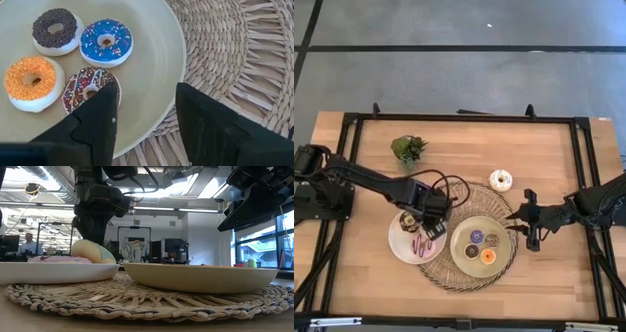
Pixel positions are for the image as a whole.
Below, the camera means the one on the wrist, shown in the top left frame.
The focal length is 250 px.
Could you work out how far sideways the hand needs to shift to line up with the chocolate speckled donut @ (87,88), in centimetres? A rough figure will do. It comes to 4 cm to the left.
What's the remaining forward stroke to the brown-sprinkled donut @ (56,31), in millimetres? That'd be 133 mm.
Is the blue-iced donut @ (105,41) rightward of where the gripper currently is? no
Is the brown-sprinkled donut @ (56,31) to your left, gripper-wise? yes
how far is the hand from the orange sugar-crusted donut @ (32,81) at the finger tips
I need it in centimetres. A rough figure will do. Approximately 13 cm.
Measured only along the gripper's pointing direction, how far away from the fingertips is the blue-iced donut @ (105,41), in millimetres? The blue-iced donut @ (105,41) is 118 mm ahead.
